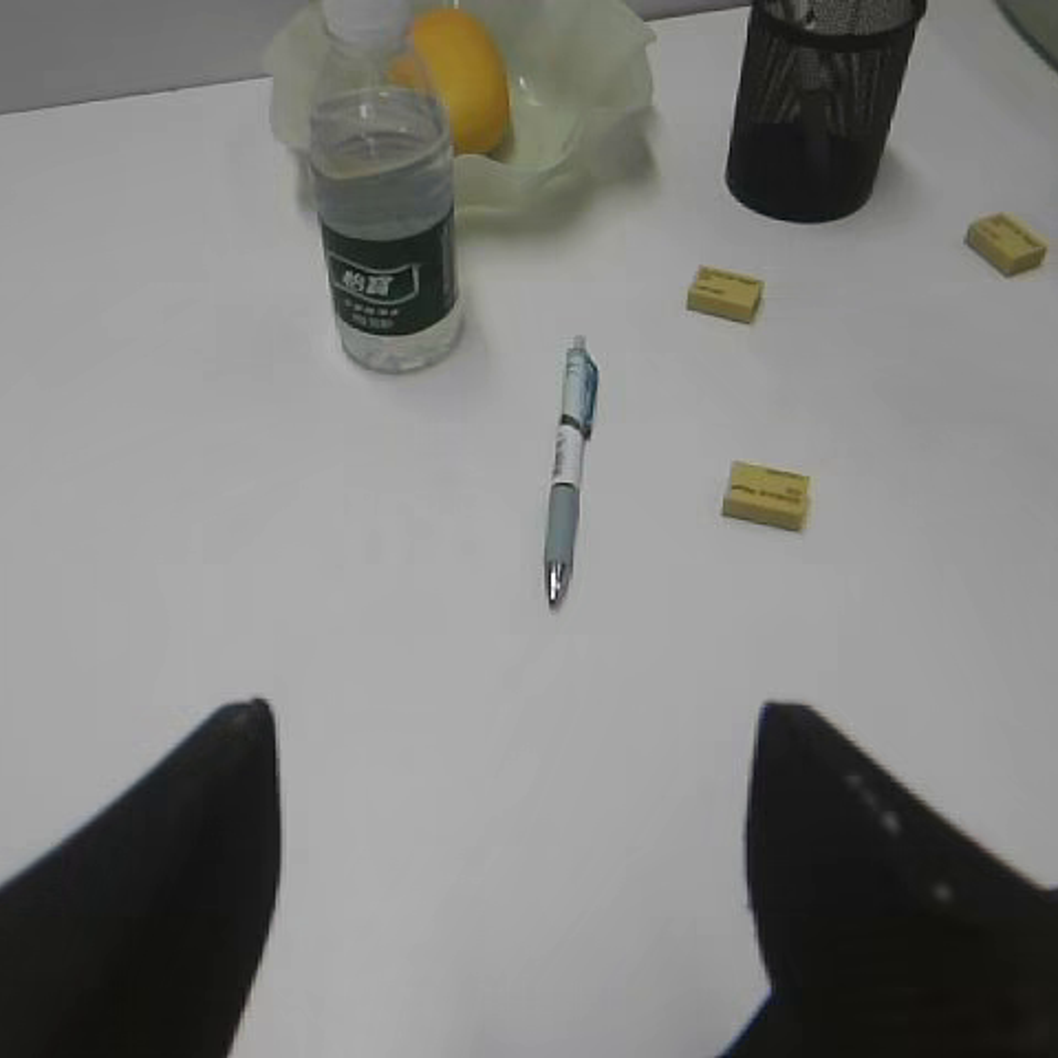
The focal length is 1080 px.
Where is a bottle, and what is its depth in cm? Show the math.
Pixel: (380, 126)
Edges: (313, 188), (449, 181)
Size in pixels = √((449 − 313)² + (188 − 181)²) = 136 px
Physical size ≈ 5.5 cm
Depth = focal length × physical size / size in pixels = 1080 × 5.5 / 136 = 43.7 cm
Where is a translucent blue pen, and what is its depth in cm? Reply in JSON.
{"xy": [580, 373], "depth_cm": 48.9}
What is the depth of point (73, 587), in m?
0.432
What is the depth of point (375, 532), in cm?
44.5
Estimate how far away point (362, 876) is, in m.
0.355
